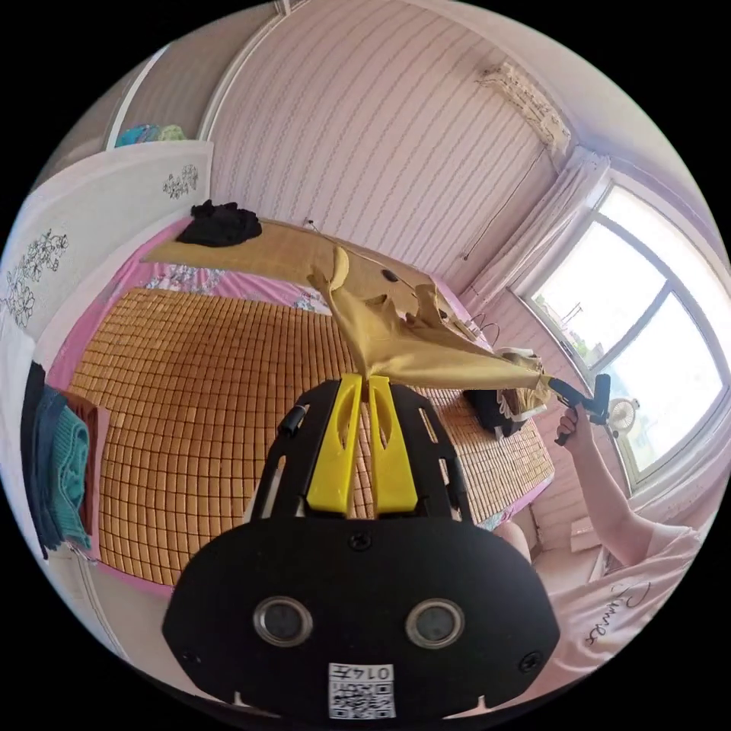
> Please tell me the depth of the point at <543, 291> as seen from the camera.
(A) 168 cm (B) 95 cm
A
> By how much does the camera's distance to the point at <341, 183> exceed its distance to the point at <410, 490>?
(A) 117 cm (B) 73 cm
A
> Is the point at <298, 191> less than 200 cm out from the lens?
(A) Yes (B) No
A
